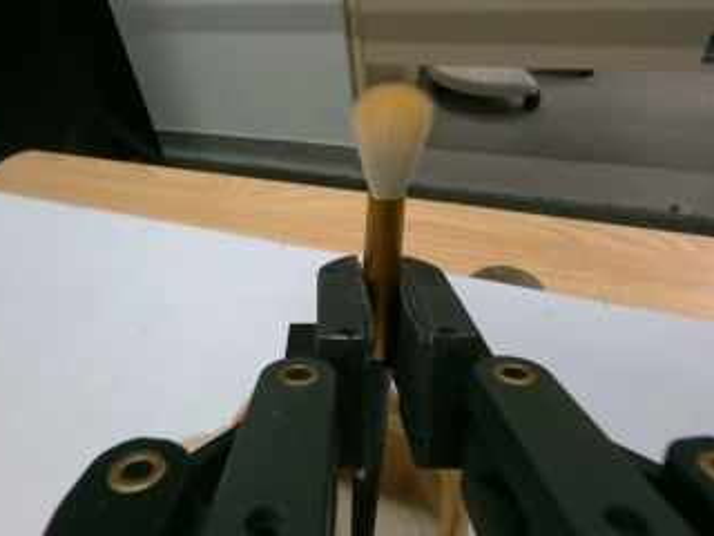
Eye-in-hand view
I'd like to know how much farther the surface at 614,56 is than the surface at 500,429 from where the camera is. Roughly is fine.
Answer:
~1.08 meters
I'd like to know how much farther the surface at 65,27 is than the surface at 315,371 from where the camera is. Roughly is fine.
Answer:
~1.22 meters
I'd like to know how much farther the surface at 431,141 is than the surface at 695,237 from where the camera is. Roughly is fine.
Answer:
~1.30 meters
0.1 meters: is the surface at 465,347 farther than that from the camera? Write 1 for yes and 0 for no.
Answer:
0
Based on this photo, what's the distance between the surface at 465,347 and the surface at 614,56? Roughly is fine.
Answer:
~1.31 meters
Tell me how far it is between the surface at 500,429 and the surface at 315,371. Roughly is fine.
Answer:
~0.03 meters
